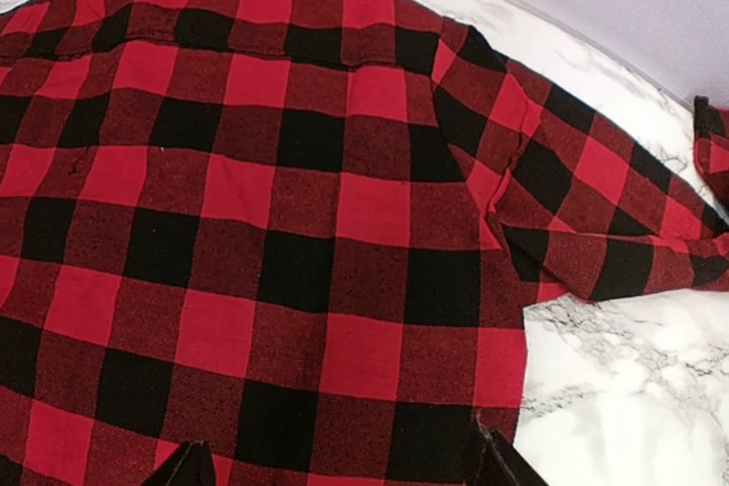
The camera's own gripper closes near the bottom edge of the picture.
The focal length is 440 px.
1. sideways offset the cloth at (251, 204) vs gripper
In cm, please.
Left by 4.1 cm
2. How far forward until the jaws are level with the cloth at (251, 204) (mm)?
Around 164 mm
